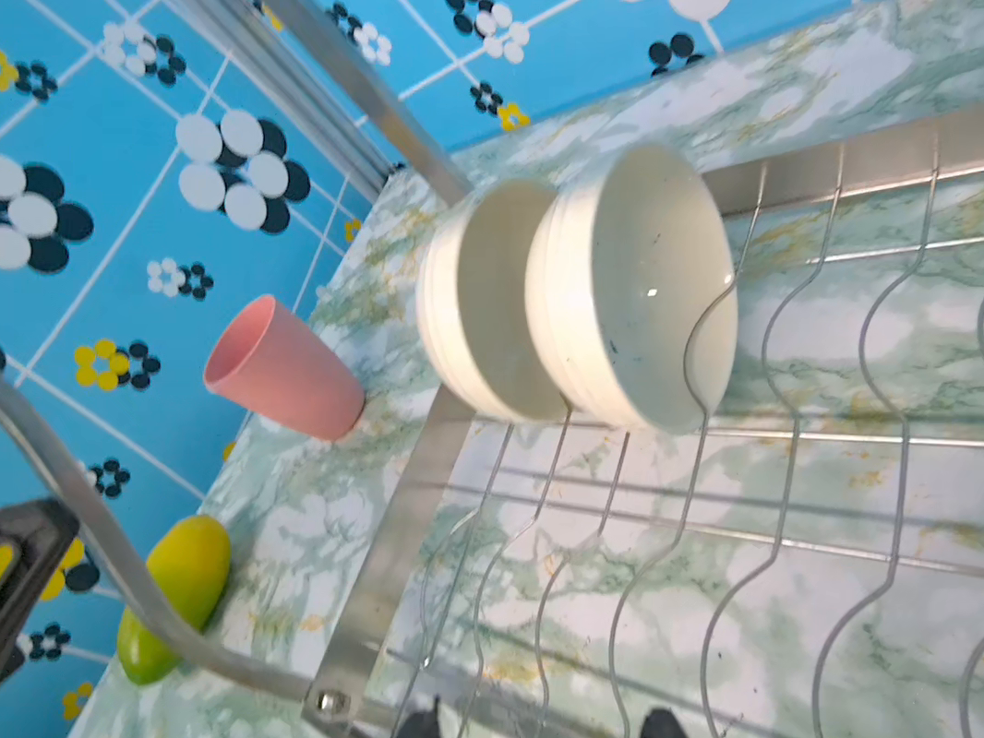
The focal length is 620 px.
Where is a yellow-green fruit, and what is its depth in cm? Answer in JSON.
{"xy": [187, 563], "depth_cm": 48.2}
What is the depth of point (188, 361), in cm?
68.5
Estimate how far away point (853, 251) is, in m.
0.316
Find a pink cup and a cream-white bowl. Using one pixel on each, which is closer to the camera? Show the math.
Pink cup: pixel (274, 367), depth ~ 46.1 cm
Cream-white bowl: pixel (643, 190), depth ~ 25.9 cm
Depths: 25.9 < 46.1
Closer: cream-white bowl
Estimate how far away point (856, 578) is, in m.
0.239
